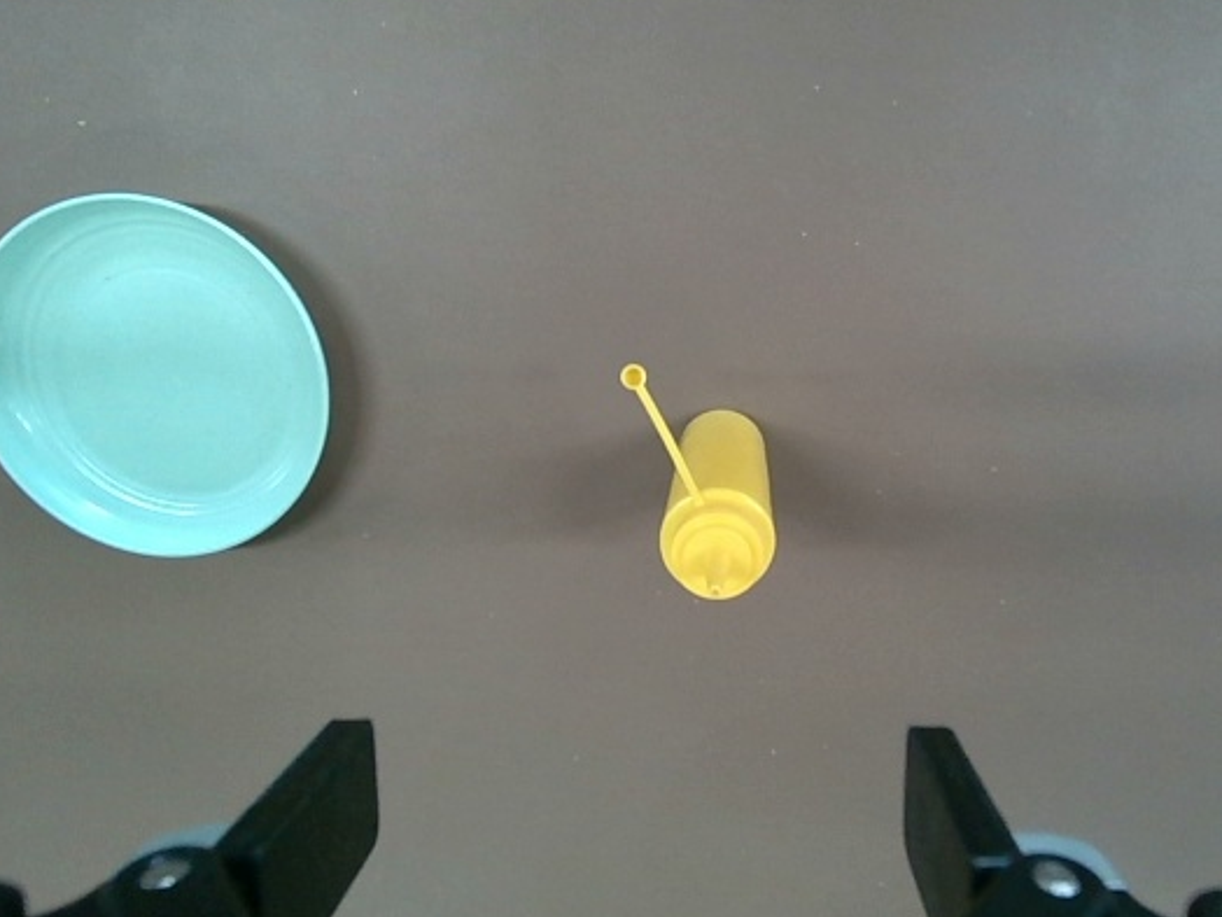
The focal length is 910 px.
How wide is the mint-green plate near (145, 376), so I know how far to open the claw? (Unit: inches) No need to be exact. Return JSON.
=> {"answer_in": 8}
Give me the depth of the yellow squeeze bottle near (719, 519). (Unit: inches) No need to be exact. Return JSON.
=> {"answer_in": 14}
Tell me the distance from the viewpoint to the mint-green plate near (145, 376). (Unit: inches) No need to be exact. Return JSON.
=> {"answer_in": 20}
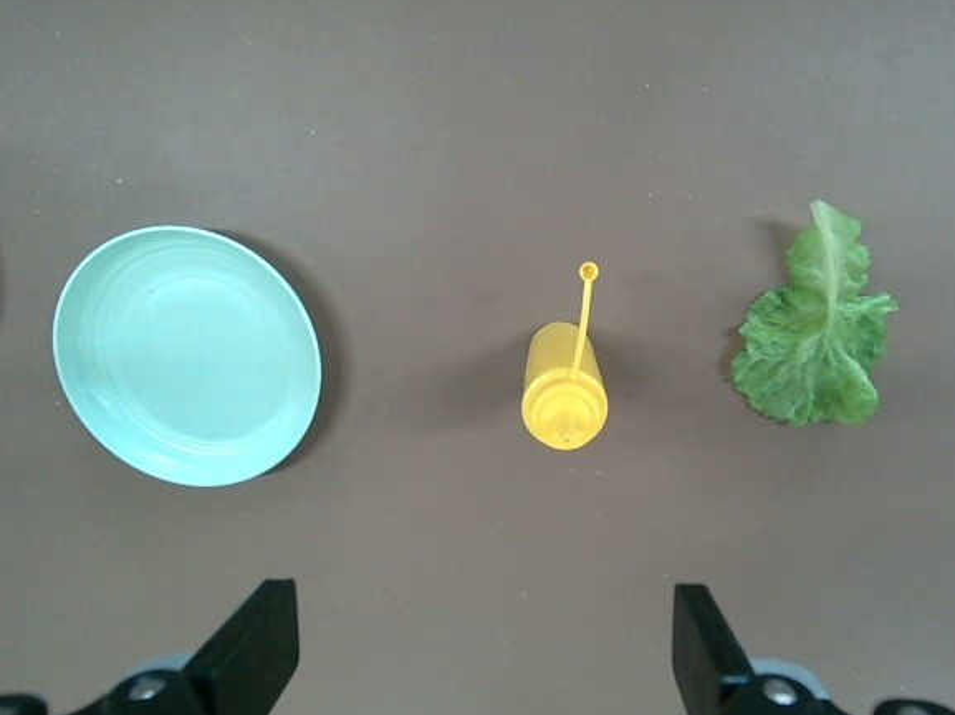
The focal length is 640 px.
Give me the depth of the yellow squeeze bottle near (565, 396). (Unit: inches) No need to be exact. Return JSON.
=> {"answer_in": 13}
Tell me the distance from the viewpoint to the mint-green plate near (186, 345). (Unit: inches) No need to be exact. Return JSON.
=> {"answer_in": 19}
